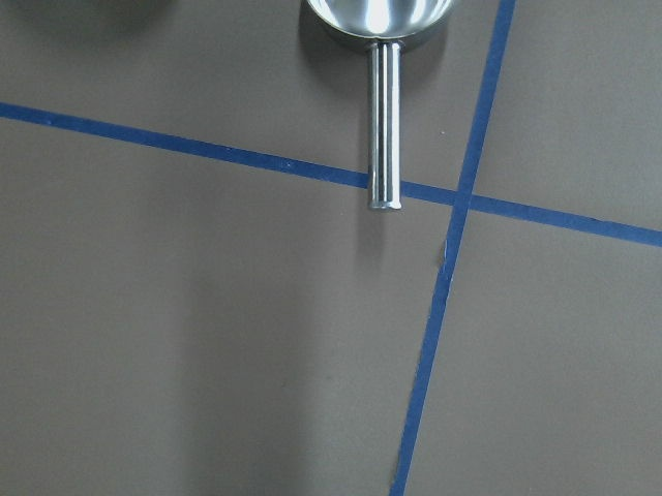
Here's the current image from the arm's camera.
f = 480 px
- the surface at x=117, y=426 → the surface at x=302, y=233 length: 7.6 inches
- line length the surface at x=352, y=408 to the surface at x=100, y=304: 7.5 inches
- the surface at x=302, y=233 distance from lens: 12.8 inches
- the surface at x=100, y=304 depth: 13.3 inches
- the surface at x=352, y=408 camera distance: 13.1 inches
- depth of the surface at x=355, y=425: 13.1 inches
- the surface at x=64, y=297 depth (from camera): 13.4 inches
